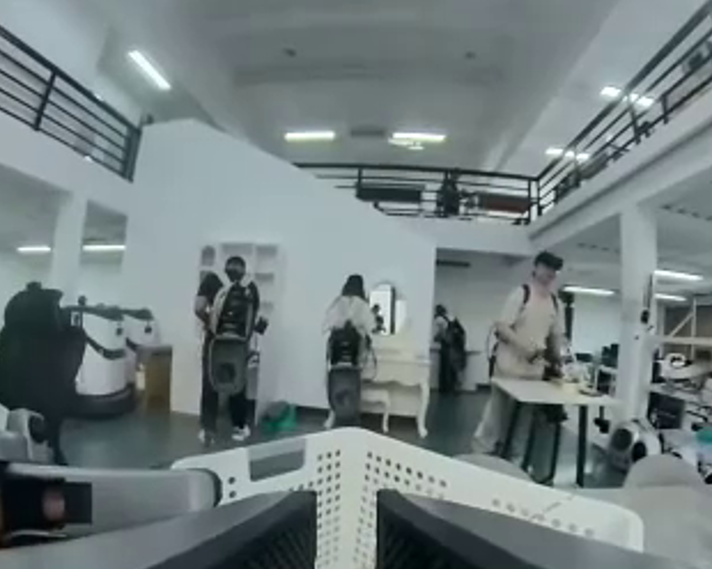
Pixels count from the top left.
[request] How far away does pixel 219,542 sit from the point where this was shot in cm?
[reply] approx. 6 centimeters
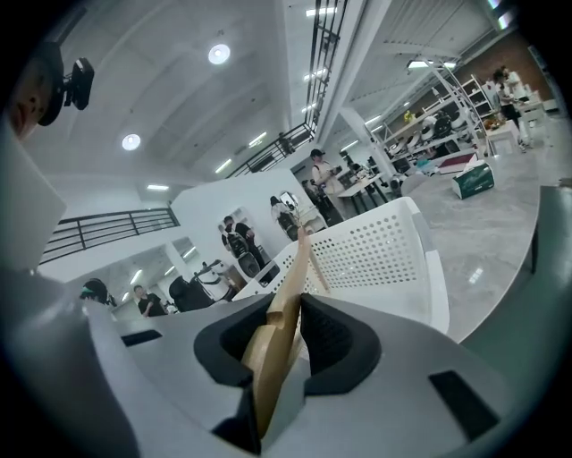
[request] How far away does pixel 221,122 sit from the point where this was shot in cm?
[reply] approx. 372 centimeters
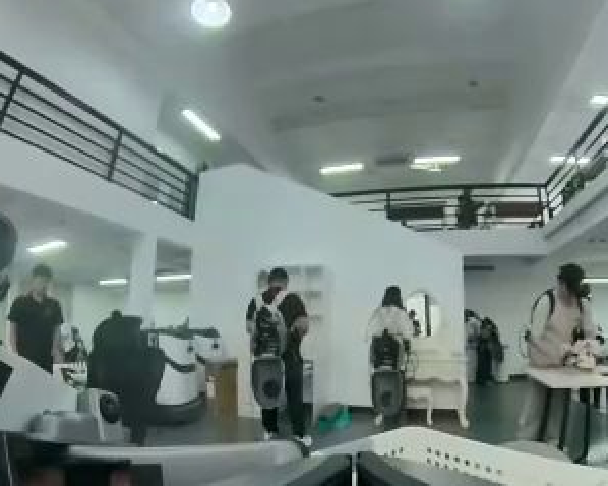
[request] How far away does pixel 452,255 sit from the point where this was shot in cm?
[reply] approx. 336 centimeters
